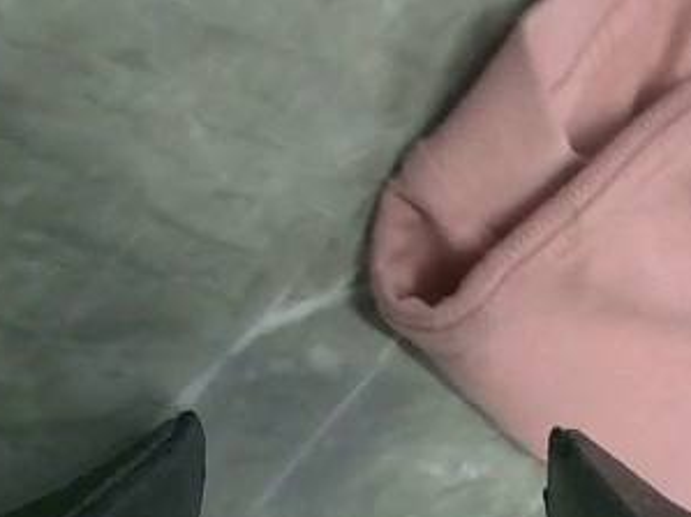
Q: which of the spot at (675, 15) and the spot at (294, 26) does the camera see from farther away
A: the spot at (675, 15)
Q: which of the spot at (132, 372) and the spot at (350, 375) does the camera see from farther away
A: the spot at (350, 375)
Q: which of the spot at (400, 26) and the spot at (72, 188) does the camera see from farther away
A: the spot at (400, 26)
